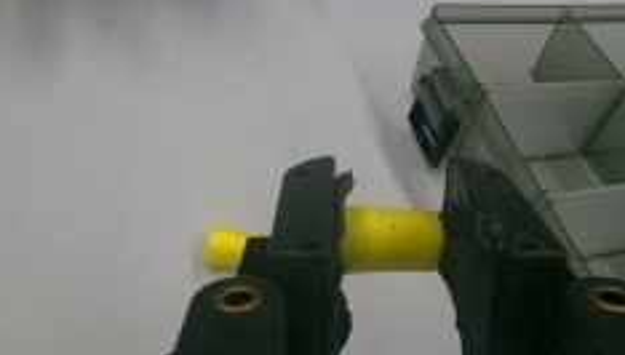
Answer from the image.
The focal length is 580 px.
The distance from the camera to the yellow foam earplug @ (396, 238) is 3.9 inches.
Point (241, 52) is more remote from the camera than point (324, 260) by 7.4 inches.
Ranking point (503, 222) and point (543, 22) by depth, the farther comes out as point (543, 22).
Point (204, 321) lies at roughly 2.6 inches from the camera.
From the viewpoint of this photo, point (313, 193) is 3.6 inches away.
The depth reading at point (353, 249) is 3.9 inches.
